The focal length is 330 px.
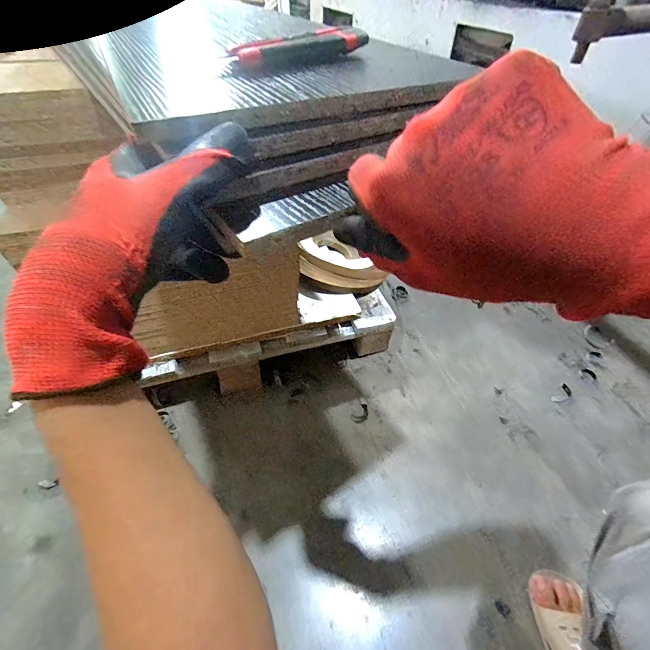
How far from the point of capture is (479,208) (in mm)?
130

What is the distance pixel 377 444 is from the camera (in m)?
0.723

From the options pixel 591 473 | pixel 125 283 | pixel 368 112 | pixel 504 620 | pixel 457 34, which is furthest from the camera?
pixel 457 34

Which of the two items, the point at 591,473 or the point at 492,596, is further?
the point at 591,473

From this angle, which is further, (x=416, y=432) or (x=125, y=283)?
(x=416, y=432)

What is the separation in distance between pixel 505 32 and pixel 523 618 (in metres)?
1.808

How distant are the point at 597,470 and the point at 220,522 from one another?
0.799 m

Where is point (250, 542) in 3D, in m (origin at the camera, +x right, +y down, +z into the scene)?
(-0.131, 0.383, 0.587)

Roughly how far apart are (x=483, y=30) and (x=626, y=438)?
1599mm

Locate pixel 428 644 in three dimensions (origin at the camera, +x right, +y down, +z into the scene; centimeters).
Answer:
(16.0, 49.6, 51.8)

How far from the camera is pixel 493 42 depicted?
4.497 ft

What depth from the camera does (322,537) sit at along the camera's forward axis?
609mm

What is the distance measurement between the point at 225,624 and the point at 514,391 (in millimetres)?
796

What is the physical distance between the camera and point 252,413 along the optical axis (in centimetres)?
76.5

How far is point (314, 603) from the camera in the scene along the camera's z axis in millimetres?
545

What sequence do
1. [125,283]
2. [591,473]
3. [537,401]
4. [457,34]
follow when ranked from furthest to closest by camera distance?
[457,34] > [537,401] > [591,473] > [125,283]

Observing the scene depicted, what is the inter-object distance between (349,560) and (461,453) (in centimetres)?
30.9

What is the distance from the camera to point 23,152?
464 millimetres

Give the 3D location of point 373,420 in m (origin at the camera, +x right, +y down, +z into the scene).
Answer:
(0.111, 0.217, 0.755)

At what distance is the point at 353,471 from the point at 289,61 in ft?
2.191

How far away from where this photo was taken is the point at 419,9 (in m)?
1.645

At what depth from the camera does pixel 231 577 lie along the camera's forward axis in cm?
20.1

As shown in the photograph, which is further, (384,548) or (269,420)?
(269,420)
